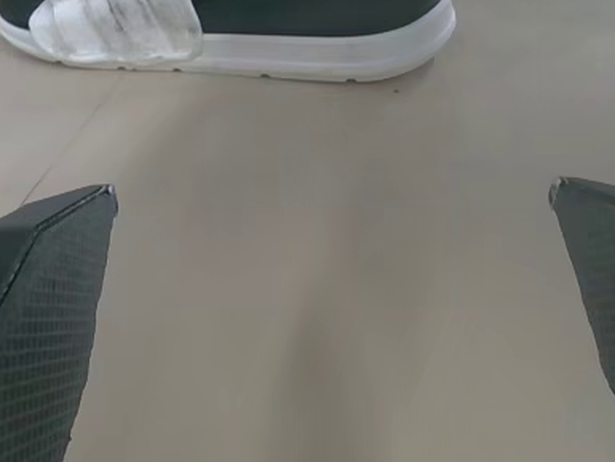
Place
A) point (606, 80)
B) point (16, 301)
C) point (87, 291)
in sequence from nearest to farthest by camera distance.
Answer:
point (16, 301), point (87, 291), point (606, 80)

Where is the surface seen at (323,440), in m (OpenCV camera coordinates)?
(0.004, 0.054, 0.169)

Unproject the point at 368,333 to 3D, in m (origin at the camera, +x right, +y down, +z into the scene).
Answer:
(0.018, 0.030, 0.192)

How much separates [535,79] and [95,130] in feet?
0.688

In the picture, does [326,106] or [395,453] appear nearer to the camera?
[395,453]

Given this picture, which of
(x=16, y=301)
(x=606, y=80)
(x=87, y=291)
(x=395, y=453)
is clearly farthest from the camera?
(x=606, y=80)

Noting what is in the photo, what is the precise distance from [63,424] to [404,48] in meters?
0.245

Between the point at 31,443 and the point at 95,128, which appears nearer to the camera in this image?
the point at 31,443

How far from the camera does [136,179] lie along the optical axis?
0.878ft

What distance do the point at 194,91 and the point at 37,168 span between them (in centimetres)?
8.6

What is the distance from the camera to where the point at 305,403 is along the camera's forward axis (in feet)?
0.583

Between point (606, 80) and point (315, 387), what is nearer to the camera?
point (315, 387)

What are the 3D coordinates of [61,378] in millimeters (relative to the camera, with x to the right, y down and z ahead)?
(-30, 18, 77)

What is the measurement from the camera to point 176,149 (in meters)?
0.281

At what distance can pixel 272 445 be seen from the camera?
6.68 inches

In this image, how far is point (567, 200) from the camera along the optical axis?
0.102m

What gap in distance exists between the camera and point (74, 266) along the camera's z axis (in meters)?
0.082

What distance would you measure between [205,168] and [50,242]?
19.4 cm

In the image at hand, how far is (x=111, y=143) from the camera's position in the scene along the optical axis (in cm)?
29.2

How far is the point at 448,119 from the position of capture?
270 millimetres

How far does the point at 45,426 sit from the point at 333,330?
0.421 feet

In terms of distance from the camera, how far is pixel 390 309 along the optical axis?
19.7 centimetres

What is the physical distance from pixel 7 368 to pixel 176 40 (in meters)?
0.279
